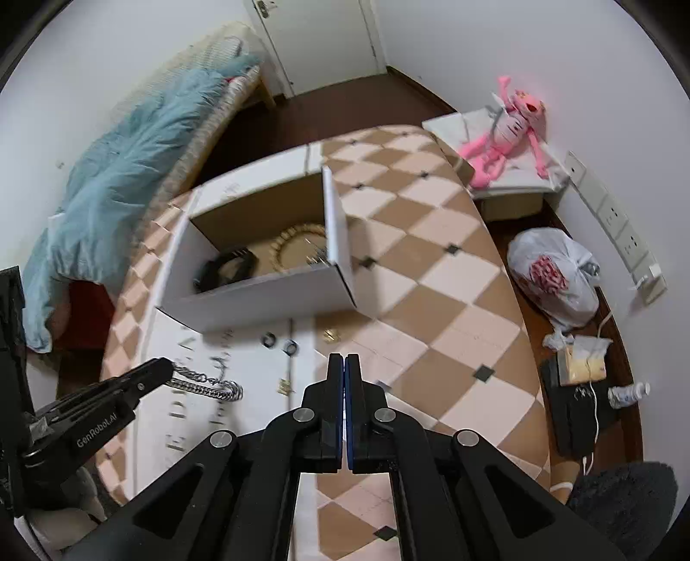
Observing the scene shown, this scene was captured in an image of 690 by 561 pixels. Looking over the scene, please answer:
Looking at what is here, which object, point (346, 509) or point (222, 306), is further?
point (222, 306)

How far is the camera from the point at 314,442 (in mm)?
71

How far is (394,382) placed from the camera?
197 millimetres

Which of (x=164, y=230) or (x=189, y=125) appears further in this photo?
(x=189, y=125)

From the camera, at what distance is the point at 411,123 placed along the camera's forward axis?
1192 mm

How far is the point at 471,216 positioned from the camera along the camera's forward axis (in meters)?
0.252

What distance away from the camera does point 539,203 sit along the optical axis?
0.607 metres

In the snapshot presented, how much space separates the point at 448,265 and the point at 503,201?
0.563 metres

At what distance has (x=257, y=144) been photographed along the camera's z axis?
58.43 inches

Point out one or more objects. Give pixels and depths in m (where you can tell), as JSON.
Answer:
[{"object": "bracelet", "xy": [207, 386]}, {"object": "plastic bag", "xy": [552, 276], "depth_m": 0.452}, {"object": "pink plush toy", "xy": [509, 130], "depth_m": 0.555}]

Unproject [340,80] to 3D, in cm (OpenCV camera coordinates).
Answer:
(-1.7, -189.0, 180.5)

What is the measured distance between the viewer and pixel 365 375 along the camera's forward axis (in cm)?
20.5

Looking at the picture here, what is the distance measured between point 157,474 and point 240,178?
463 millimetres

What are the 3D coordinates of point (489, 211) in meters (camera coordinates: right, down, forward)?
(0.411, -0.232, 0.640)

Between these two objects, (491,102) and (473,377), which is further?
(491,102)

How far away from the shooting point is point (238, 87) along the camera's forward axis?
1075 millimetres

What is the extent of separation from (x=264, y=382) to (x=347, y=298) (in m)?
0.106

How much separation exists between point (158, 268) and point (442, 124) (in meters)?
0.942
